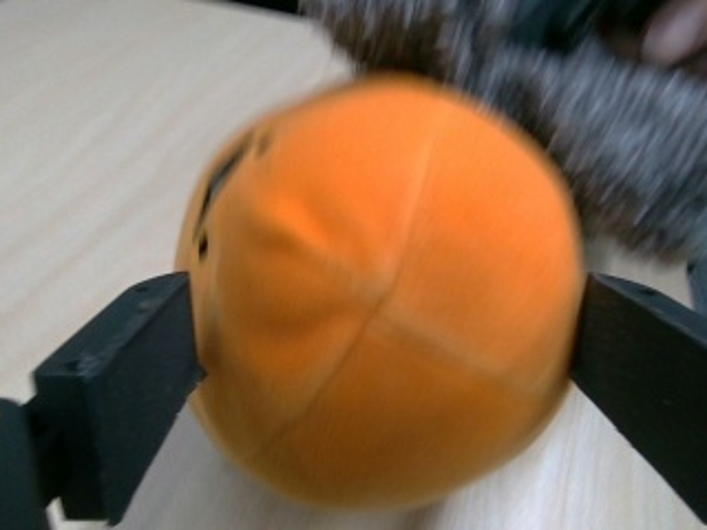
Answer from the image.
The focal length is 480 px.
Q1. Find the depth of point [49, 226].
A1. Looks like 24.0 centimetres.

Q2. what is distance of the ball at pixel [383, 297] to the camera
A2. Maybe 7.8 centimetres.

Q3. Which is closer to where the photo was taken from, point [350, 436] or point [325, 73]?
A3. Looks like point [350, 436].

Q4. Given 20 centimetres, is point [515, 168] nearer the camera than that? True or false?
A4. True.

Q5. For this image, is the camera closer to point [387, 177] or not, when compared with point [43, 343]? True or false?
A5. True.

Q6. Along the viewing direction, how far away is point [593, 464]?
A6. It's 17.7 centimetres away.

